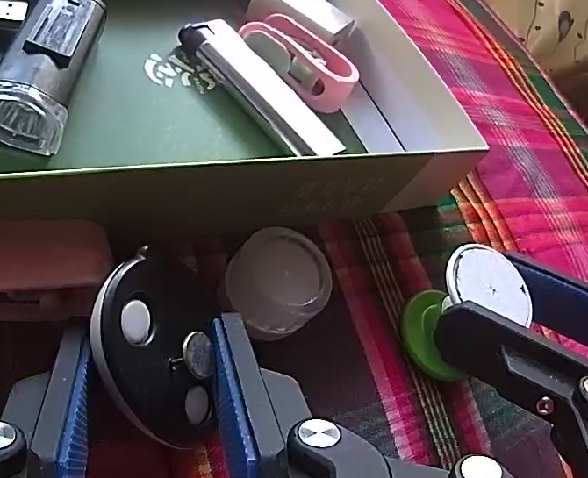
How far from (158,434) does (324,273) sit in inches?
2.66

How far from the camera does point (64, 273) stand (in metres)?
0.111

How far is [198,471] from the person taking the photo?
0.123 metres

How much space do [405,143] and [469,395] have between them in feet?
0.359

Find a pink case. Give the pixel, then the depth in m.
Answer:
(11, 271), 0.103 m

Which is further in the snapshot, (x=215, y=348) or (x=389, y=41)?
(x=389, y=41)

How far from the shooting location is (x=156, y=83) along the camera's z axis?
7.28 inches

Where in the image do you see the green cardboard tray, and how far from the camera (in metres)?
(60,193), 0.110 metres

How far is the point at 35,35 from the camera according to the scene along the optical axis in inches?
5.50

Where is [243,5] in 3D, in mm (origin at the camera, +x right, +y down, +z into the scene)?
(-20, -111, 241)

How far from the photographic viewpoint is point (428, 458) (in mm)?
156

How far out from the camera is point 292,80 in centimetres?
21.3

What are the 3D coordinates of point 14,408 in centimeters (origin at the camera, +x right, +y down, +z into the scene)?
(-4.7, 3.1, 8.2)

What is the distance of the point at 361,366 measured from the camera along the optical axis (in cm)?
16.2

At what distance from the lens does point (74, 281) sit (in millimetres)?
111

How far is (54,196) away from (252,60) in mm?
114

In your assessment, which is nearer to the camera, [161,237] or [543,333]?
[161,237]

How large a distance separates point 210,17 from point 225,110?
2.41 inches

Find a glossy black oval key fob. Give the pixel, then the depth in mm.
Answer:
(157, 353), 109 mm

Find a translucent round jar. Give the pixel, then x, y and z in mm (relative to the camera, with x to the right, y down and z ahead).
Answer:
(277, 286), at (-4, 12, 142)

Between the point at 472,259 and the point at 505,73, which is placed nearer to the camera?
the point at 472,259
